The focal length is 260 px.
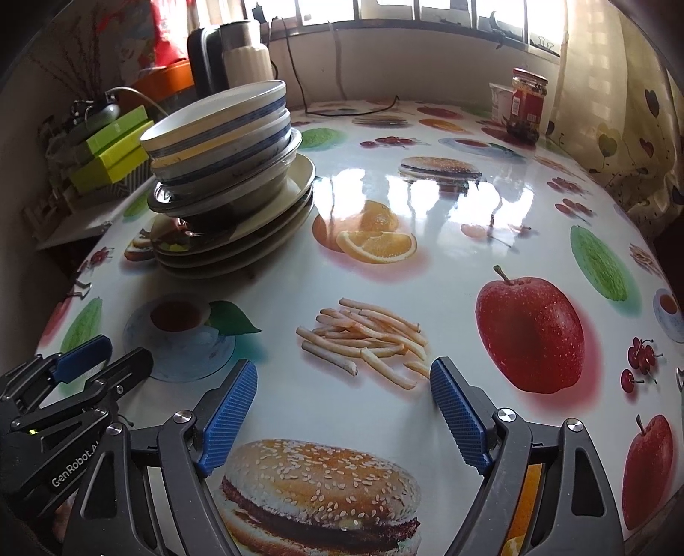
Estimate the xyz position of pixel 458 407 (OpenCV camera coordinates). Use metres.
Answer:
(0.042, 0.046, 0.079)

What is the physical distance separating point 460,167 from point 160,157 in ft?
0.920

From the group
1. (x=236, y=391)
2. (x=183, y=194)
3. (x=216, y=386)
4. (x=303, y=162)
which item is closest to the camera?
(x=236, y=391)

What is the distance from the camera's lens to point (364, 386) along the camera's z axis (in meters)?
0.118

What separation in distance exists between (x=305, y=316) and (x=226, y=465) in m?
0.093

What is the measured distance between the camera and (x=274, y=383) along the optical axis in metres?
0.122

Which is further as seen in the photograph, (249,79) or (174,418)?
(249,79)

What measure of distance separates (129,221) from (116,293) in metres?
0.152

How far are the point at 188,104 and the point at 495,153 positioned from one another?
27.10 inches

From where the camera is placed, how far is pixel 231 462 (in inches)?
3.71

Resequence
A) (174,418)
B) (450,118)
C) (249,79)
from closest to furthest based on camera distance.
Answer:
(174,418) < (249,79) < (450,118)

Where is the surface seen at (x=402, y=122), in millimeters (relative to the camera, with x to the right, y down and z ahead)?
(100, -260, 377)

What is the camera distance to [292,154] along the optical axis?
6.57 inches

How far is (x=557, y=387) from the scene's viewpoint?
0.098m

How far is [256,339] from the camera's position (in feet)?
0.458

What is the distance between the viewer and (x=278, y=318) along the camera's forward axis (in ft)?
0.485

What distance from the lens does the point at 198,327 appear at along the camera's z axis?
0.148 metres

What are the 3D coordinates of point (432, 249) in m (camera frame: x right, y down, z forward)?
(0.062, -0.020, 0.173)

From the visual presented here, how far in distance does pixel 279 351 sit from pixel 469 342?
102 mm

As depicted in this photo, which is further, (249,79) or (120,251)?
(249,79)

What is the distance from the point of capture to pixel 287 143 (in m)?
0.167

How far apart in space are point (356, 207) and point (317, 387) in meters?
0.147

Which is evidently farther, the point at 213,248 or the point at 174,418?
the point at 213,248
